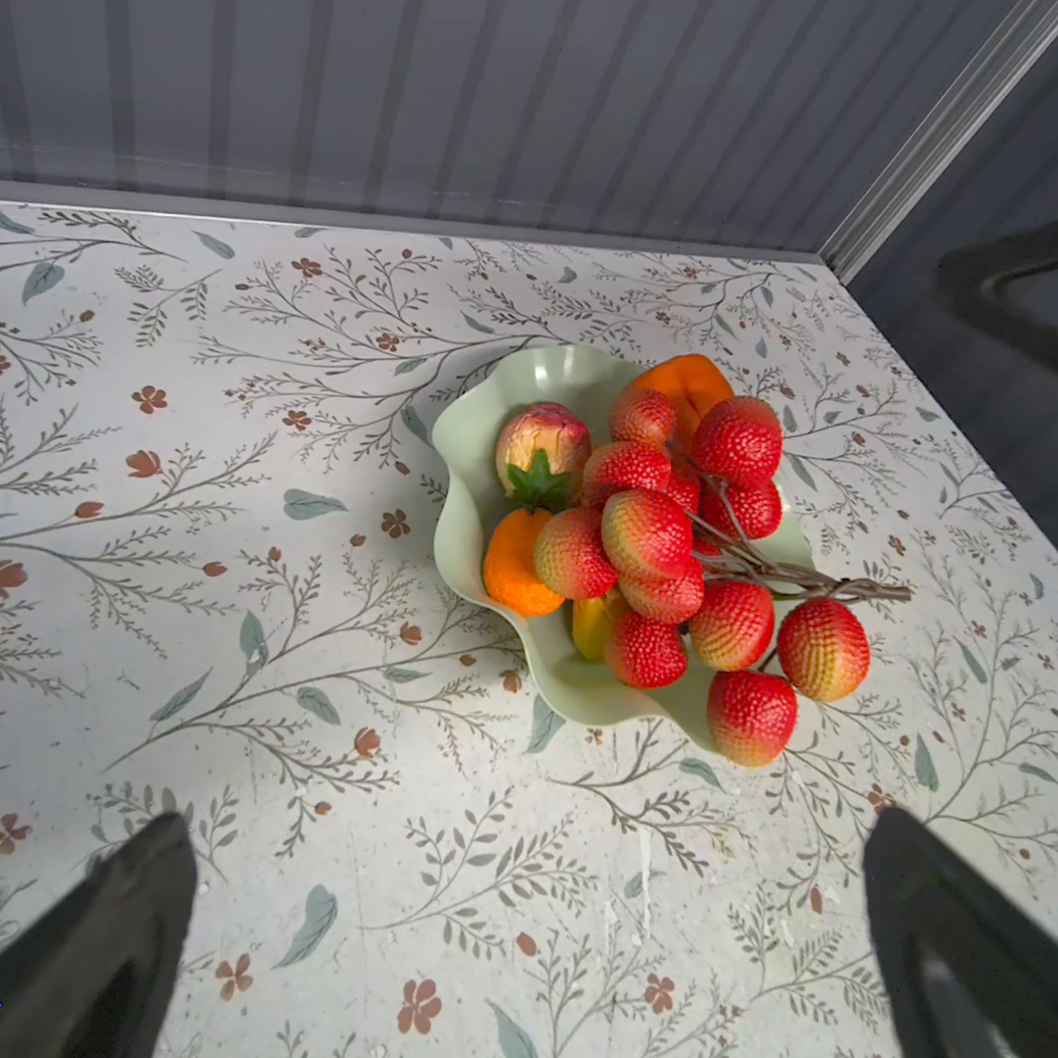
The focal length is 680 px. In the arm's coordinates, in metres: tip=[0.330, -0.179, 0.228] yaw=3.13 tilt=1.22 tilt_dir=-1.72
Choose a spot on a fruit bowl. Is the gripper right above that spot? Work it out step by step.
Fruit bowl: pixel (570, 375)
Spot straight below the gripper: (313, 1013)
Offset right in the picture: about 0.090 m
Offset up in the picture: about 0.288 m
Picture right, in the arm's axes = (cos(yaw), sin(yaw)) = (cos(3.13), sin(3.13)) = (-1.000, 0.012)
Picture up, in the arm's axes = (-sin(yaw), cos(yaw)) = (-0.012, -1.000)
Move = offset right * picture right + offset up * picture up = 0.090 * (-1.000, 0.012) + 0.288 * (-0.012, -1.000) = (-0.093, -0.287) m
Target = tip + move = (0.330, -0.179) + (-0.093, -0.287) = (0.237, -0.466) m
Length of the move = sqrt((-0.093)^2 + (-0.287)^2) = 0.302 m
Lined up (within 0.02 m)? 0.302 >= 0.02, so no
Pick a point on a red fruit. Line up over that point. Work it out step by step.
Red fruit: pixel (751, 701)
Spot straight below the gripper: (313, 1013)
Offset right in the picture: about 0.144 m
Offset up in the picture: about 0.089 m
Picture right, in the arm's axes = (cos(yaw), sin(yaw)) = (cos(3.13), sin(3.13)) = (-1.000, 0.012)
Picture up, in the arm's axes = (-sin(yaw), cos(yaw)) = (-0.012, -1.000)
Move = offset right * picture right + offset up * picture up = 0.144 * (-1.000, 0.012) + 0.089 * (-0.012, -1.000) = (-0.145, -0.087) m
Target = tip + move = (0.330, -0.179) + (-0.145, -0.087) = (0.185, -0.266) m
Length of the move = sqrt((-0.145)^2 + (-0.087)^2) = 0.169 m
Already lined up (within 0.02 m)? 0.169 >= 0.02, so no
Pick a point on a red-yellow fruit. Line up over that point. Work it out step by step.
Red-yellow fruit: pixel (730, 630)
Spot straight below the gripper: (313, 1013)
Offset right in the picture: about 0.139 m
Offset up in the picture: about 0.116 m
Picture right, in the arm's axes = (cos(yaw), sin(yaw)) = (cos(3.13), sin(3.13)) = (-1.000, 0.012)
Picture up, in the arm's axes = (-sin(yaw), cos(yaw)) = (-0.012, -1.000)
Move = offset right * picture right + offset up * picture up = 0.139 * (-1.000, 0.012) + 0.116 * (-0.012, -1.000) = (-0.140, -0.114) m
Target = tip + move = (0.330, -0.179) + (-0.140, -0.114) = (0.190, -0.293) m
Length of the move = sqrt((-0.140)^2 + (-0.114)^2) = 0.181 m
Already lined up (within 0.02 m)? 0.181 >= 0.02, so no
